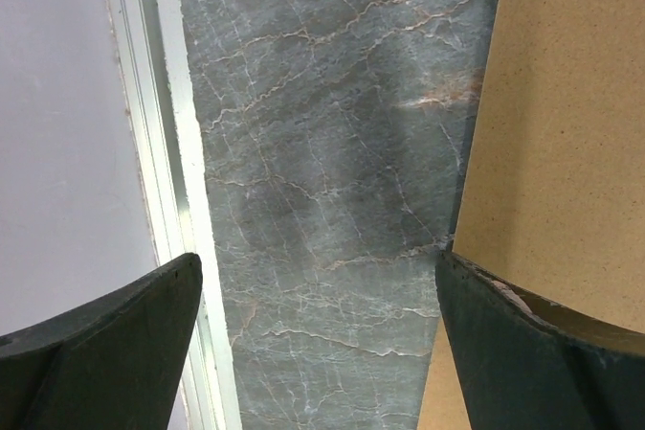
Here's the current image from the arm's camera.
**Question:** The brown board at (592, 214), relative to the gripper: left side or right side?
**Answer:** Looks like right.

